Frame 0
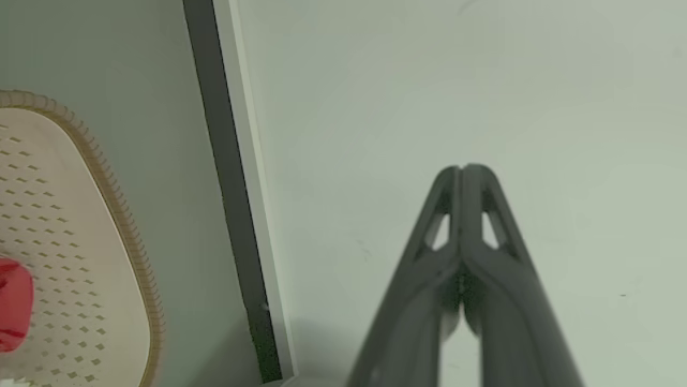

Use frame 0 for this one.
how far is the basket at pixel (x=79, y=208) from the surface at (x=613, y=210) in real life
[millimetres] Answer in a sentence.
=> distance from the surface at (x=613, y=210) to the basket at pixel (x=79, y=208) is roughly 522 millimeters
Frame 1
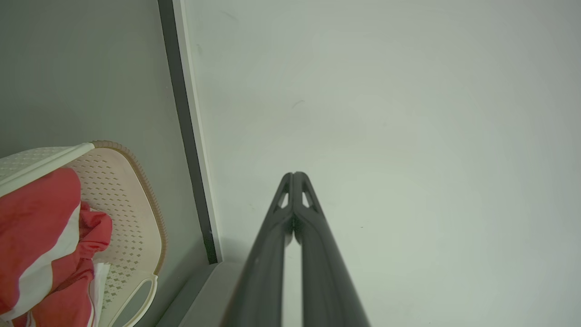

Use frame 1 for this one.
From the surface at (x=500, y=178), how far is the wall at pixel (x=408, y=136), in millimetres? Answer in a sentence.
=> Measured point to point, the surface at (x=500, y=178) and the wall at pixel (x=408, y=136) are 254 millimeters apart.
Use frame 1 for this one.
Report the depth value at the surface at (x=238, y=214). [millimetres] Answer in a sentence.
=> From the look of it, the surface at (x=238, y=214) is 789 millimeters from the camera.
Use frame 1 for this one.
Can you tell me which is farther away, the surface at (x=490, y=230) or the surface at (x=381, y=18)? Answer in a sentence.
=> Comparing the surface at (x=490, y=230) with the surface at (x=381, y=18), the object at greater depth is the surface at (x=490, y=230).
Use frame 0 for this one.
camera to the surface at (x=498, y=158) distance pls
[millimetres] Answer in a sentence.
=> The estimated depth of the surface at (x=498, y=158) from the camera is 599 millimeters.
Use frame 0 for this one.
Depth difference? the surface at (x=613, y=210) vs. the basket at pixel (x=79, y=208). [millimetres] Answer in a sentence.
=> The surface at (x=613, y=210) is more remote from the camera than the basket at pixel (x=79, y=208) by 129 millimeters.
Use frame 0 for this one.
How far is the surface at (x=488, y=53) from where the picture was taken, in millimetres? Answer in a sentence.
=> The distance from the camera to the surface at (x=488, y=53) is 540 millimeters.
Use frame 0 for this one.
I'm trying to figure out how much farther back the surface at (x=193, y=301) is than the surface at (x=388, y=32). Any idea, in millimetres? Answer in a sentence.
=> Along the optical axis, the surface at (x=193, y=301) is offset behind the surface at (x=388, y=32) by 158 millimeters.
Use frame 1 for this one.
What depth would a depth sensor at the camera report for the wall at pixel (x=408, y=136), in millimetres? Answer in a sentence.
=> Relative to the camera, the wall at pixel (x=408, y=136) sits at a depth of 521 millimeters.
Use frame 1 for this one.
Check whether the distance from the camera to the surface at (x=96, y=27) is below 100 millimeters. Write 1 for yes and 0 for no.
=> 0
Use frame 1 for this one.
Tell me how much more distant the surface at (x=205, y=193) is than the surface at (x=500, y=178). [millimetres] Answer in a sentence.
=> From the viewpoint, the surface at (x=205, y=193) is farther than the surface at (x=500, y=178) by approximately 217 millimeters.
